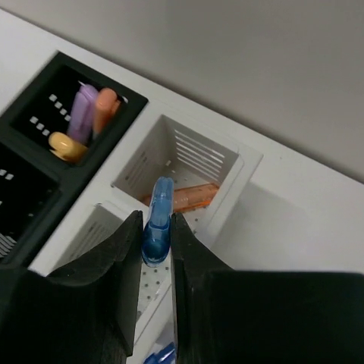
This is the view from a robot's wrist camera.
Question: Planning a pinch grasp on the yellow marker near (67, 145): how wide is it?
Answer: About 1.8 centimeters across.

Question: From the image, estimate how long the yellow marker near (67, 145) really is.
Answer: Around 2.9 centimeters long.

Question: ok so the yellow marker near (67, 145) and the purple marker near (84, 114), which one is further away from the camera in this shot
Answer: The purple marker is deeper.

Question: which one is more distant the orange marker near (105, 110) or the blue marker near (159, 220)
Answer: The orange marker.

